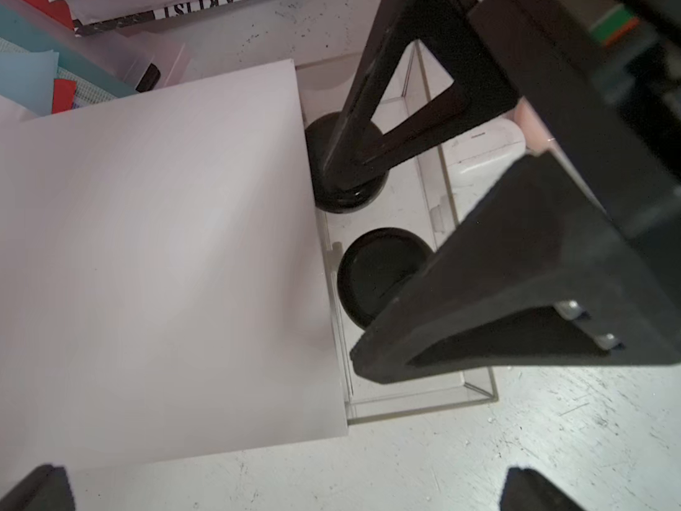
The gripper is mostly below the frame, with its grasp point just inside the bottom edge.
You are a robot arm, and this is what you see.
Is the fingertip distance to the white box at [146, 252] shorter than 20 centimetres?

Yes.

